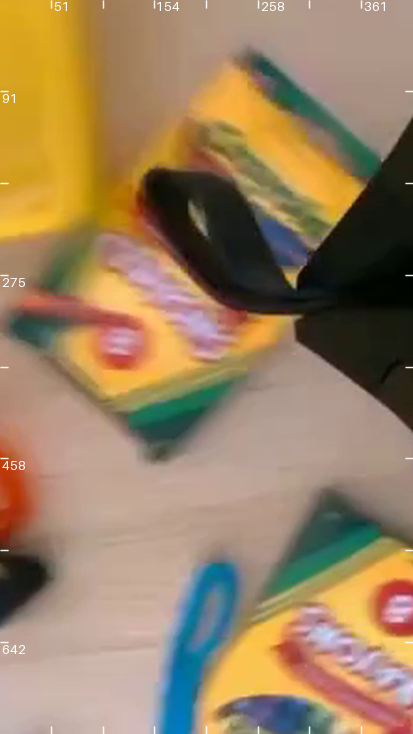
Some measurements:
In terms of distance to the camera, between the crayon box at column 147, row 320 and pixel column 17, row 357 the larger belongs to pixel column 17, row 357.
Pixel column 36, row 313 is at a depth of 197 millimeters.
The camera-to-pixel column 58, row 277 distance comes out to 195 millimeters.
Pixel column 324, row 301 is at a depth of 92 millimeters.
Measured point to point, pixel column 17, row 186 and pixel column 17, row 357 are 60 millimeters apart.
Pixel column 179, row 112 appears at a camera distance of 199 millimeters.
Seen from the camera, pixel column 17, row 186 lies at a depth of 210 millimeters.
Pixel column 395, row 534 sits 193 millimeters from the camera.
